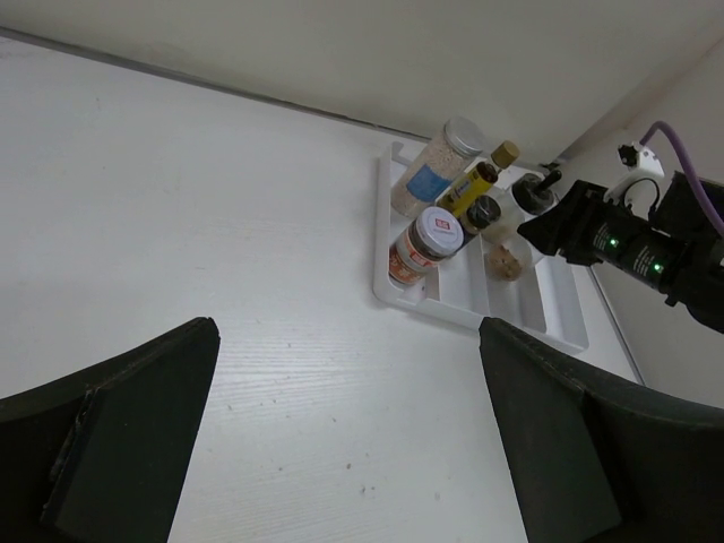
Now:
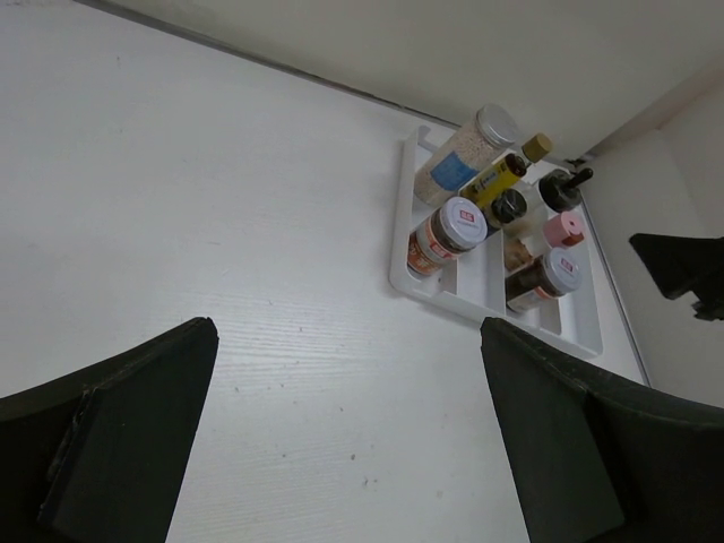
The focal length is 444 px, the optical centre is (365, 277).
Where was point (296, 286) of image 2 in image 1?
[283, 304]
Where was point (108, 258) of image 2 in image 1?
[96, 289]
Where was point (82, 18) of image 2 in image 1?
[60, 65]
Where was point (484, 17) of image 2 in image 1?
[445, 36]
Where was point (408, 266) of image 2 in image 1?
[391, 277]
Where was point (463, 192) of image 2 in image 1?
[439, 202]
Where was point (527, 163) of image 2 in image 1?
[498, 169]
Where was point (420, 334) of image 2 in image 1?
[407, 342]
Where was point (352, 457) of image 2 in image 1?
[348, 466]
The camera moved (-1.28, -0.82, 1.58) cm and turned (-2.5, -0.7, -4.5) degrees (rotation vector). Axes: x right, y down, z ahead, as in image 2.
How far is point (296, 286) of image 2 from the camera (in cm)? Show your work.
Match in image 1: (283, 304)
Lens distortion: small
Without the rotation = (283, 304) rotated by (2.5, 0.7, 4.5) degrees = (288, 278)
Disparity in x = 288 - 296 = -8 px, too small to triangulate
Depth by eye: about 47.2 cm
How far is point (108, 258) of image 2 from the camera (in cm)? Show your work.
Match in image 1: (96, 289)
Lens distortion: small
Without the rotation = (96, 289) rotated by (2.5, 0.7, 4.5) degrees = (104, 249)
Disparity in y = 249 - 258 = -9 px, too small to triangulate
Depth by eye: about 38.6 cm
